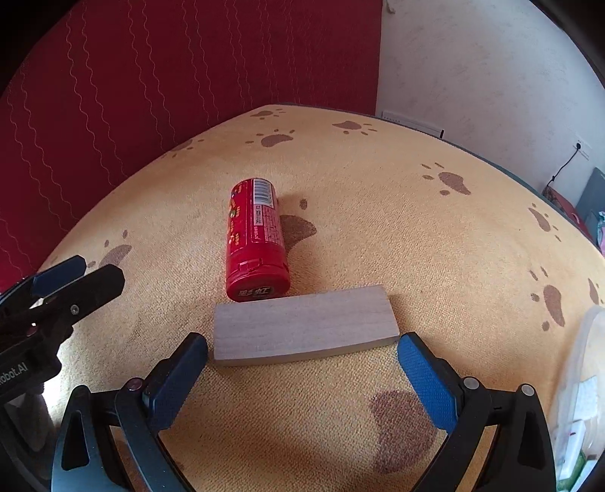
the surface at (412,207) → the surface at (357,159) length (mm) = 88
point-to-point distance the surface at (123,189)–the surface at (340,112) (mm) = 362
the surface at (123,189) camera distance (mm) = 230
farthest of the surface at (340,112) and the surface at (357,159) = surface at (340,112)
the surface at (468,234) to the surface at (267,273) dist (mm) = 163
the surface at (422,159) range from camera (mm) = 229
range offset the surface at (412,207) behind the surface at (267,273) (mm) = 65
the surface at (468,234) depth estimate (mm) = 157
